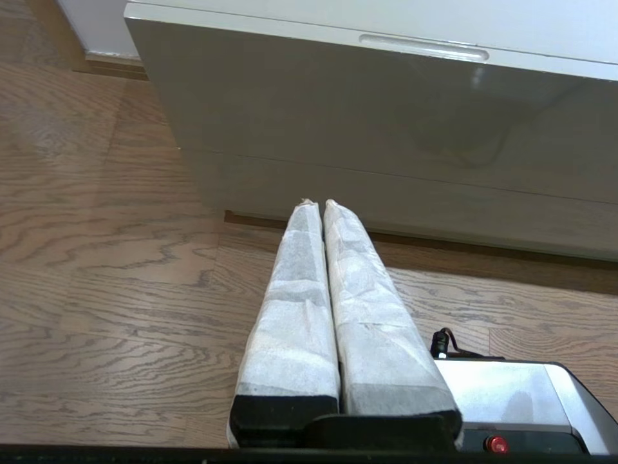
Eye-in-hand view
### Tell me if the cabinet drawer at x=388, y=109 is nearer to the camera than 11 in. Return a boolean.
false

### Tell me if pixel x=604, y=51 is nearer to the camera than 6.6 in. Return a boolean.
false

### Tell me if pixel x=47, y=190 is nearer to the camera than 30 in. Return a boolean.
false

